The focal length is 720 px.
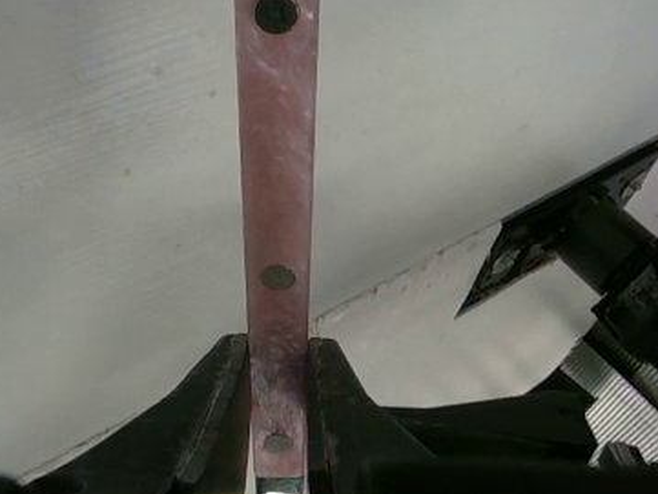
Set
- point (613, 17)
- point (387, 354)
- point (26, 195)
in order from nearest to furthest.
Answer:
1. point (26, 195)
2. point (613, 17)
3. point (387, 354)

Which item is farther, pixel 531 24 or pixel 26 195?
pixel 531 24

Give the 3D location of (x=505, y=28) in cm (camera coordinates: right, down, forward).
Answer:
(8.1, -10.0, 33.2)

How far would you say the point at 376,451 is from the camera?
85 mm

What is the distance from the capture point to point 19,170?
0.697 ft

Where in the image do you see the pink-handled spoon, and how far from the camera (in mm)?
[279,95], 106 mm

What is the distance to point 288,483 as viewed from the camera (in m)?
0.161

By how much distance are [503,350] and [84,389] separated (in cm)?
57.6

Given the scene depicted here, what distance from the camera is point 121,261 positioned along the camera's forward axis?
27.3 cm

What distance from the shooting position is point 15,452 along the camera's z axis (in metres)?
0.319

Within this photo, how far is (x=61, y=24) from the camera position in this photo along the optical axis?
7.42 inches

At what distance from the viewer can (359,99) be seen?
0.298 meters

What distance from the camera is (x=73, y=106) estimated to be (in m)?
0.209

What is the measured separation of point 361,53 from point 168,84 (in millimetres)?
85

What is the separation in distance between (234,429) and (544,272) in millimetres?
595

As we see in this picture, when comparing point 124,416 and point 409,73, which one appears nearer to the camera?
point 409,73

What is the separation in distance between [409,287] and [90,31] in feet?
1.053

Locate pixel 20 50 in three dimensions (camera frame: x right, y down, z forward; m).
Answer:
(-0.081, -0.052, 0.186)
